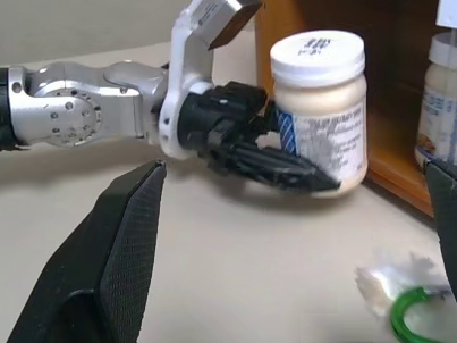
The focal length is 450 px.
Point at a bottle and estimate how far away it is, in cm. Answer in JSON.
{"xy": [318, 65], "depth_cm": 25.4}
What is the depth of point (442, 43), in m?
0.275
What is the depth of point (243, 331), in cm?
23.0
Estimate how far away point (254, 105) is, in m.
0.303
